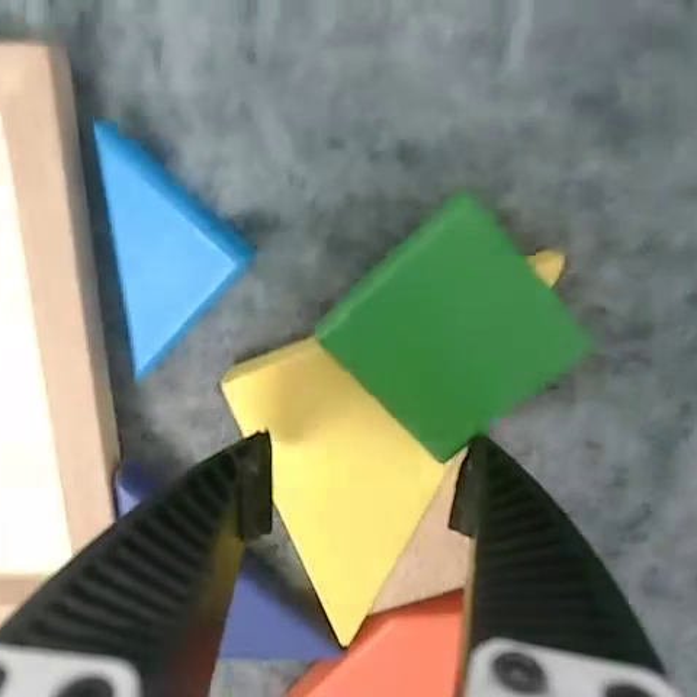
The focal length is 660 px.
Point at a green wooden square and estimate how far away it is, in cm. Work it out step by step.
Position in the image: (456, 327)
Opposite edges: (379, 401), (529, 266)
Size in the image = √((529 − 379)² + (401 − 266)²) = 202 px
True size ≈ 3.4 cm
Depth = focal length × true size / size in the image = 660 × 3.4 / 202 = 11.1 cm
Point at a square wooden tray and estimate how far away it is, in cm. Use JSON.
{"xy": [79, 291], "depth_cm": 12.0}
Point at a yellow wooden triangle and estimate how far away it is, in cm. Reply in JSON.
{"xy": [340, 508], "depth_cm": 13.6}
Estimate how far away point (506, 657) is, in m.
0.073
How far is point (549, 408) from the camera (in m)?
0.134
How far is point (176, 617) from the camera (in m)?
0.083
